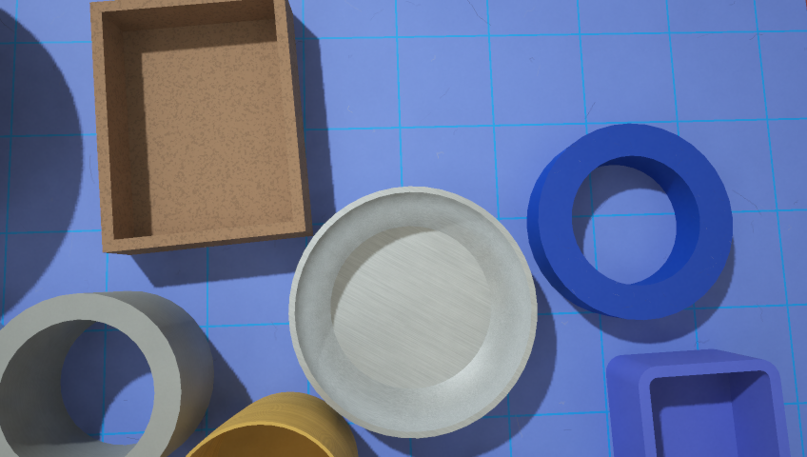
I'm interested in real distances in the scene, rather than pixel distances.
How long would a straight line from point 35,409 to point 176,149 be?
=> 6 inches
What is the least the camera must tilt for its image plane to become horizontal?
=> 6°
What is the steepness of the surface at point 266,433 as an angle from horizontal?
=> 0°
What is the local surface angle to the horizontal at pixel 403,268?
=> 0°
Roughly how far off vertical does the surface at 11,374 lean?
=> 0°
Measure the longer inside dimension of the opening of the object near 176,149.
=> 5 inches
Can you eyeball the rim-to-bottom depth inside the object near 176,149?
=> 1 inch
